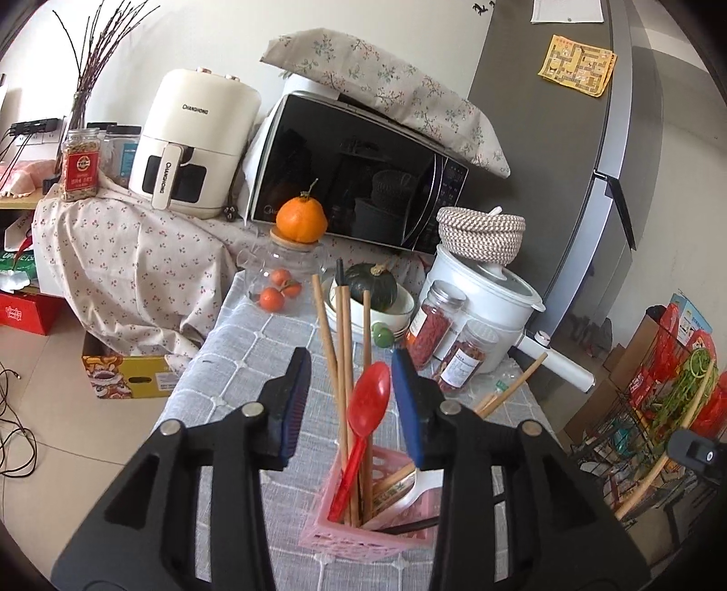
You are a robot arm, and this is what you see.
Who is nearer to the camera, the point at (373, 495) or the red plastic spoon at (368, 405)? the red plastic spoon at (368, 405)
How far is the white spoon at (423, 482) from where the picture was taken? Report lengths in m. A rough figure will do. 0.15 m
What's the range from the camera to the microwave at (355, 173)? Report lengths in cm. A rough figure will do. 51 cm
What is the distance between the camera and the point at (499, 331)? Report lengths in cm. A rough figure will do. 42 cm
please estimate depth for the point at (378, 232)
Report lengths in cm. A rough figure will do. 60 cm
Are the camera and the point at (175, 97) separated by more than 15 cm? yes
